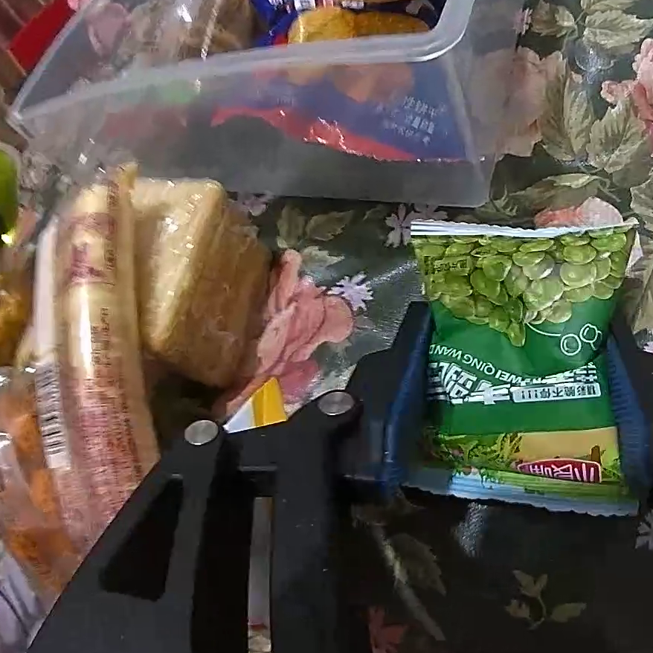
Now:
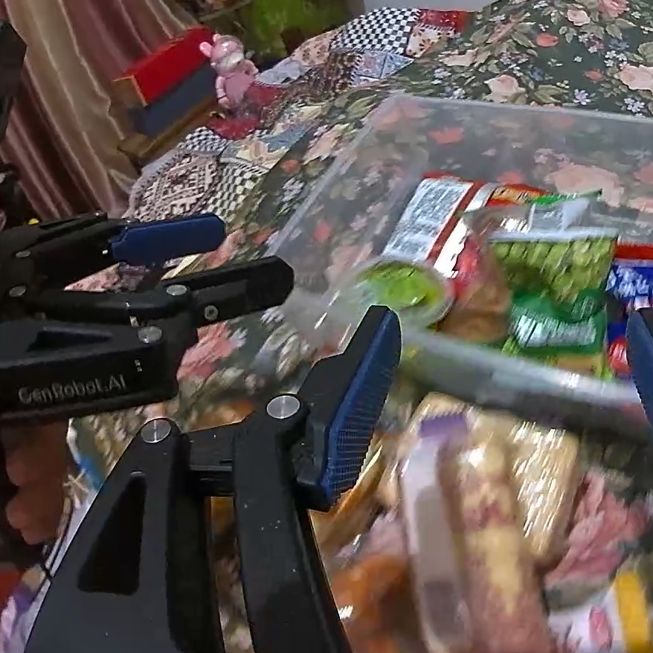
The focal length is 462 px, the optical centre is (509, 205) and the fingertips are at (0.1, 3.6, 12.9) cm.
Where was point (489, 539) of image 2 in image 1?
[70, 302]
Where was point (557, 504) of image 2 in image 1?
[187, 271]
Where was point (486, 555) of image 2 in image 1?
[67, 325]
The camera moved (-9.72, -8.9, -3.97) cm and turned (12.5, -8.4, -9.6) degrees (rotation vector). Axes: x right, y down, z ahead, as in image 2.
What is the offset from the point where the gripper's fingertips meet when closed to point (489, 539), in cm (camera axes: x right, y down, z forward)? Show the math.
In image 1: (70, 302)
Lens distortion: too large to triangulate
Depth ≈ 12.6 cm
Right of the camera ≈ -0.7 cm
Down from the camera ≈ 11.3 cm
From the fingertips = (right, down, depth) - fingertips = (-0.7, 11.3, 12.6) - (0.1, 3.6, 12.9) = (-0.8, 7.7, -0.3) cm
Would closing now pinch that exact spot? no
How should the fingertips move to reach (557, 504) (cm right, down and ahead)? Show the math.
In image 1: (187, 271)
Lens distortion: too large to triangulate
Depth ≈ 15.1 cm
Right of the camera ≈ 1.8 cm
Down from the camera ≈ 11.6 cm
From the fingertips = (right, down, depth) - fingertips = (1.8, 11.6, 15.1) - (0.1, 3.6, 12.9) = (1.7, 8.0, 2.2) cm
Would closing now pinch that exact spot? no
